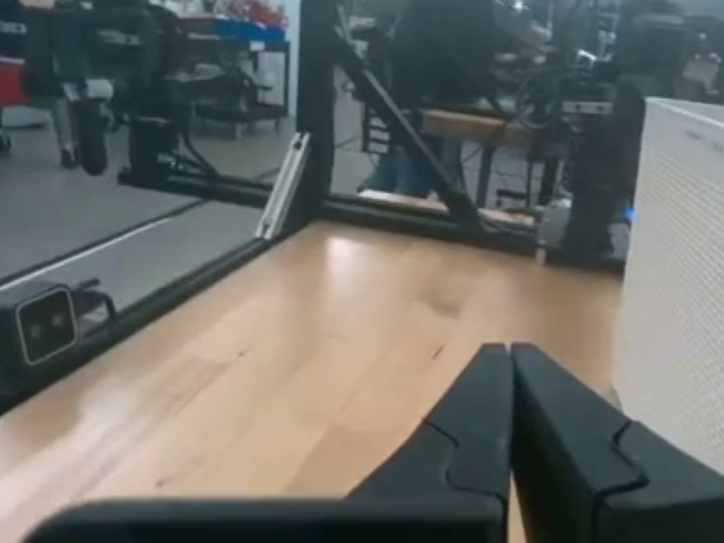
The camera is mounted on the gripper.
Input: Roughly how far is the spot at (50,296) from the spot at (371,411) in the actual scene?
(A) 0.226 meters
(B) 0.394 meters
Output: (A) 0.226 meters
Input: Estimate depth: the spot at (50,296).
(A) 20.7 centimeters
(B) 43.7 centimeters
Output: (B) 43.7 centimeters
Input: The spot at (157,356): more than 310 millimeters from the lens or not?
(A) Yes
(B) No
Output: (A) Yes
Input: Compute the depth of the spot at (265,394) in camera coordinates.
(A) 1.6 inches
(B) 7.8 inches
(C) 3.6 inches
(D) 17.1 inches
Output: (D) 17.1 inches
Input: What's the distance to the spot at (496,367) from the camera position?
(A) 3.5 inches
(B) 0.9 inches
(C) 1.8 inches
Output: (A) 3.5 inches
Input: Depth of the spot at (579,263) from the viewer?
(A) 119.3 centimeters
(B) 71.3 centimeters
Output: (B) 71.3 centimeters
